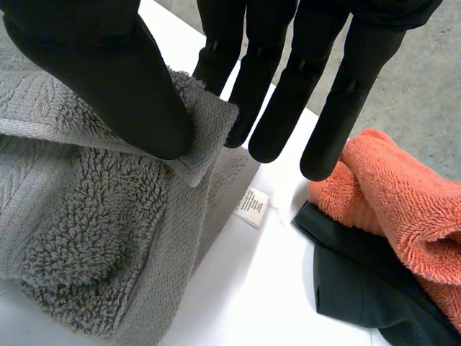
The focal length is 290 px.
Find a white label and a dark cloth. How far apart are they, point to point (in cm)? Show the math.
White label: pixel (250, 207), depth ≈ 24.9 cm
Dark cloth: pixel (360, 288), depth ≈ 21.3 cm
Offset in the image plane ≈ 9.8 cm
Depth offset = 24.9 - 21.3 = 3.6 cm
Distance = √(offset in the image plane² + depth offset²) = √(9.8² + 3.6²) = 10.4 cm
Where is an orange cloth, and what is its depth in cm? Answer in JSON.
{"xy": [389, 195], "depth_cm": 17.9}
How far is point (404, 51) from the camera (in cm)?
50.2
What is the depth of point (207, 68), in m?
0.126
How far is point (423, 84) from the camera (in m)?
0.515
